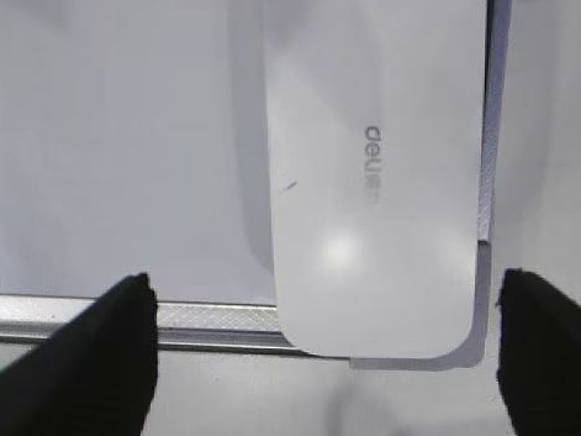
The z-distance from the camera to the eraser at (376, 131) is 6.9 in.
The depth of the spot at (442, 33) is 6.5 in.
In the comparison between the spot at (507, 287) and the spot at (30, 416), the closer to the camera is the spot at (30, 416).
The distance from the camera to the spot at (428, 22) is 6.5 in.
